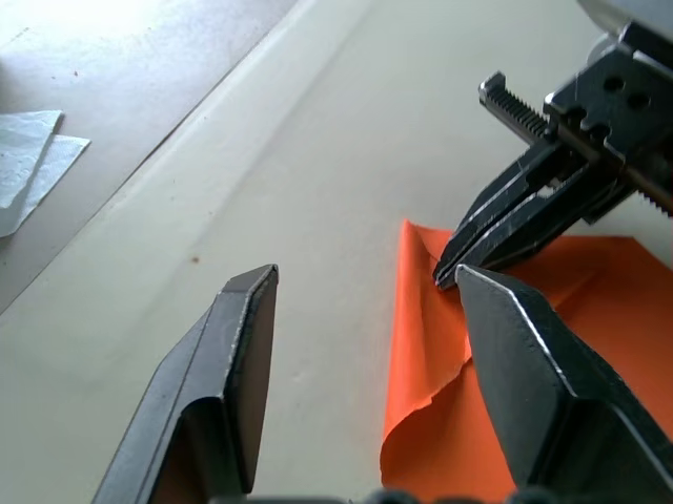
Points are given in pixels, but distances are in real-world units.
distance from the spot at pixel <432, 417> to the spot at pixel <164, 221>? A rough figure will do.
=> 15 cm
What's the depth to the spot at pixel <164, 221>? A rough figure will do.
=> 20 cm
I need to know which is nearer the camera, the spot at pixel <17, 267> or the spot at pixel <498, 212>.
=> the spot at pixel <498, 212>
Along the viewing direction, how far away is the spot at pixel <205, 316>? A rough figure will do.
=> 7 cm
